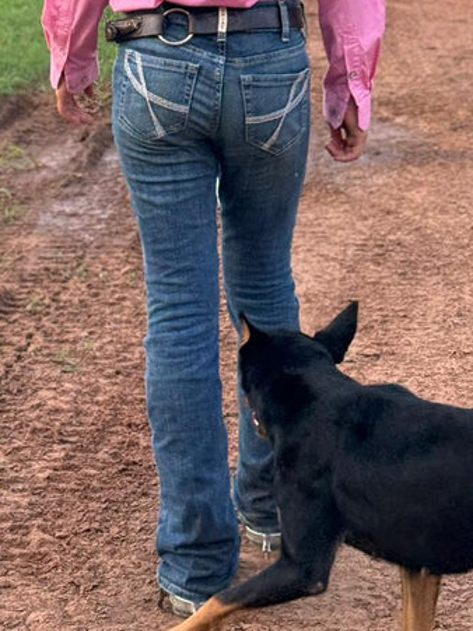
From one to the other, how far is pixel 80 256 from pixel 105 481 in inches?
78.5

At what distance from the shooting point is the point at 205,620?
3287mm

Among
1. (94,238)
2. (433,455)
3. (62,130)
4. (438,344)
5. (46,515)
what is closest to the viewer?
(433,455)

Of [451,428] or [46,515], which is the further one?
[46,515]

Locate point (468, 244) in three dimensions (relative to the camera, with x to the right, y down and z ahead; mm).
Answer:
(978, -305, 6383)

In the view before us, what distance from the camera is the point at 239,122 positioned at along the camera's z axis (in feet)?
10.9

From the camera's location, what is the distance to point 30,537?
4108 millimetres

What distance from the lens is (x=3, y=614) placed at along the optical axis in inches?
147

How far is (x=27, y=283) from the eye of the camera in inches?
233

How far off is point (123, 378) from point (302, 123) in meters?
1.91

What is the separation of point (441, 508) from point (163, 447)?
0.82m

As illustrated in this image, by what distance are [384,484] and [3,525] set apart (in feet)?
4.58

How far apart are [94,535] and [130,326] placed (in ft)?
5.00

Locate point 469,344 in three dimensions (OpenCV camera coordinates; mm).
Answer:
(806, 97, 5273)

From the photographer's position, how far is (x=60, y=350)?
5320mm

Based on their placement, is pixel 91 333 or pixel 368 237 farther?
pixel 368 237

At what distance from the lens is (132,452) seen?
4627 millimetres

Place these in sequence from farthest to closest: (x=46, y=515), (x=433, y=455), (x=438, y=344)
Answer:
(x=438, y=344)
(x=46, y=515)
(x=433, y=455)

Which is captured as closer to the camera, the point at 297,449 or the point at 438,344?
the point at 297,449

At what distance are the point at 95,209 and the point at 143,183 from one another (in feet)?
11.4

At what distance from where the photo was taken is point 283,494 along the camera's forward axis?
330 centimetres

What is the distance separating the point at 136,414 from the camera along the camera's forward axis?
16.0 ft

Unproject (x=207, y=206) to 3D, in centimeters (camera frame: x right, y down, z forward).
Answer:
(-7, -26, 354)
